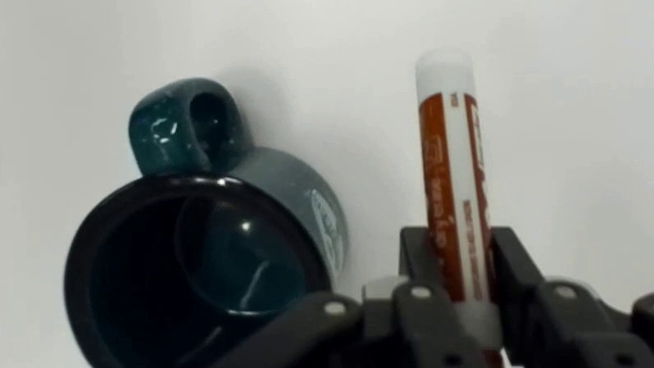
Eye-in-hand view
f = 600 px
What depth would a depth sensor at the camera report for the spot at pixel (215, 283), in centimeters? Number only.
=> 30.5
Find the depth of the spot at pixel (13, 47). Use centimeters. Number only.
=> 31.1
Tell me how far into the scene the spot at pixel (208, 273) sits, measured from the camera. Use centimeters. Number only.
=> 30.5
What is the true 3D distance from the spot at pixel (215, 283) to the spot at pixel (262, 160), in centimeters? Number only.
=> 7.7
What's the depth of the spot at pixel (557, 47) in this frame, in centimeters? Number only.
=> 27.6
